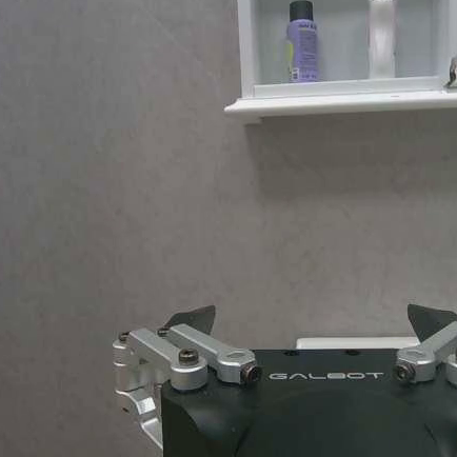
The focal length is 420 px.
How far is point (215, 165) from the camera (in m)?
0.670
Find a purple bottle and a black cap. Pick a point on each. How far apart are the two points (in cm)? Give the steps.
Purple bottle: pixel (302, 28), depth: about 56.9 cm
Black cap: pixel (300, 7), depth: about 57.0 cm
Gap across the image: about 3.0 cm
Depth gap = 57.0 - 56.9 = 0.1 cm
Straight-line distance = sqrt(gap across the image^2 + depth gap^2) = sqrt(3.0^2 + 0.1^2) = 3.0 cm
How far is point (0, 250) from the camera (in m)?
0.718
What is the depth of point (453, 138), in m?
0.633
